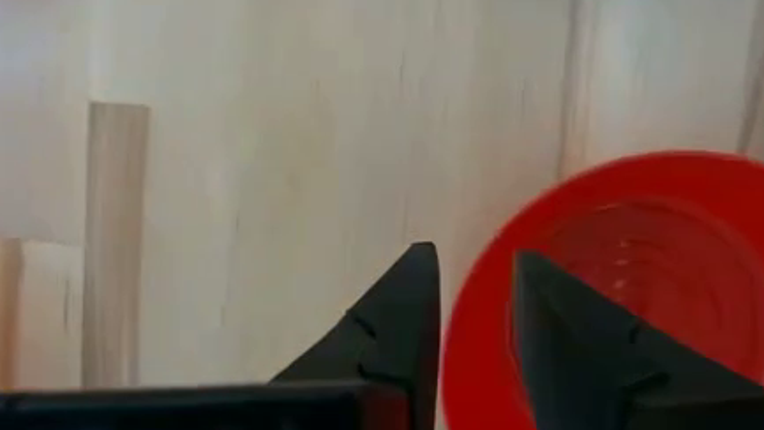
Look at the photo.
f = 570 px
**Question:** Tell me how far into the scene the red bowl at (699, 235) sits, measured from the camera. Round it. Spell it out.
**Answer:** Seven inches.

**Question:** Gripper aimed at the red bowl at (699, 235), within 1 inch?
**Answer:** No.

